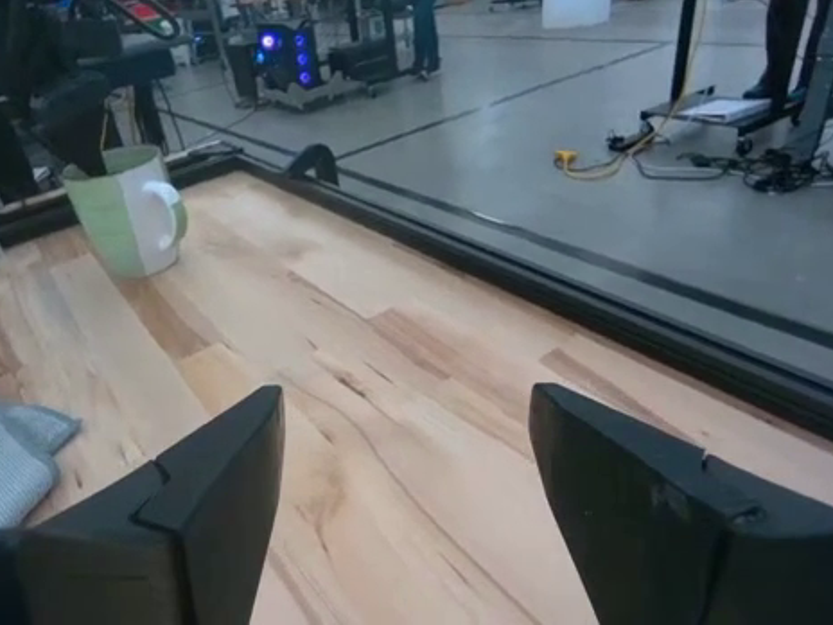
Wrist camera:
> quick check: the green mug left or right of the tool tip
Tell me briefly.
To grasp the green mug, the jaws have to slide left.
> Report the distance the green mug lies ahead of the fingertips along the gripper's heading. A rough figure will do. Tell me briefly.
The gripper's remaining advance to be level with the green mug is 40cm.
